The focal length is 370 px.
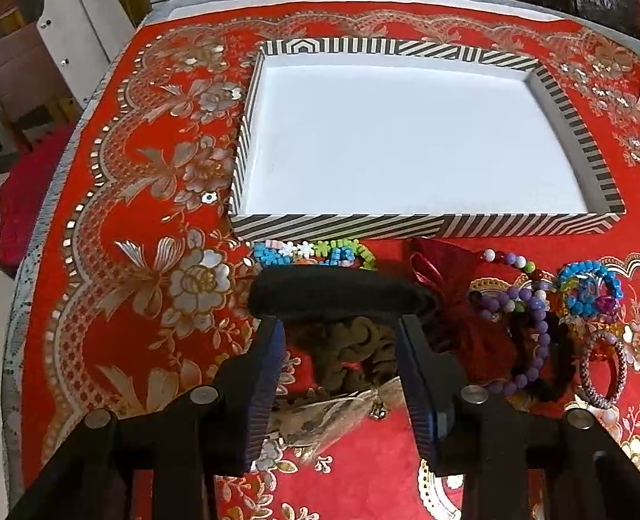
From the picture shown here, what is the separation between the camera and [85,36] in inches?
24.08

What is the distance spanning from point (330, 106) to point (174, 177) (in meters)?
0.162

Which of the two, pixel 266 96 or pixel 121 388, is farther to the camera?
pixel 266 96

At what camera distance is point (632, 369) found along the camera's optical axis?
8.26 inches

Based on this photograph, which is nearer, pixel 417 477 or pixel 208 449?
pixel 208 449

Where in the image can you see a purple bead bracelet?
(533,339)

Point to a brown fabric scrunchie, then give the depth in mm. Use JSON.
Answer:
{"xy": [353, 346], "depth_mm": 208}

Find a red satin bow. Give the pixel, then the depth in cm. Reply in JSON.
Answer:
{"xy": [459, 303], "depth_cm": 21.2}

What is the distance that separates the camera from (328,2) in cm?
45.0

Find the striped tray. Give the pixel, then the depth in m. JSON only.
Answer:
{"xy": [424, 226], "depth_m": 0.248}

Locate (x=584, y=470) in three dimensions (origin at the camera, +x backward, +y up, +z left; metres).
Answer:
(-0.048, -0.043, -0.050)

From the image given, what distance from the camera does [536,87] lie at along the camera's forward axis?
1.127 feet

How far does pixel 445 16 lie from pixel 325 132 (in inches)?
13.20

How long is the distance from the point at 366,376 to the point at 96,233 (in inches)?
9.80

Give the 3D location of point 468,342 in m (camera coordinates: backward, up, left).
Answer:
(-0.195, -0.049, -0.085)

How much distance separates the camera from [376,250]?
0.863 ft

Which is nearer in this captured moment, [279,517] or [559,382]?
[279,517]

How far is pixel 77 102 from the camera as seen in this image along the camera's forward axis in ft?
2.435

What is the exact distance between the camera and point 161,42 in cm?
41.3

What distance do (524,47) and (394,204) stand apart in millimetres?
384

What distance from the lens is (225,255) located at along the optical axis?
26.5cm

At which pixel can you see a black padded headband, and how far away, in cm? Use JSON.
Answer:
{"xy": [341, 294], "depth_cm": 19.9}
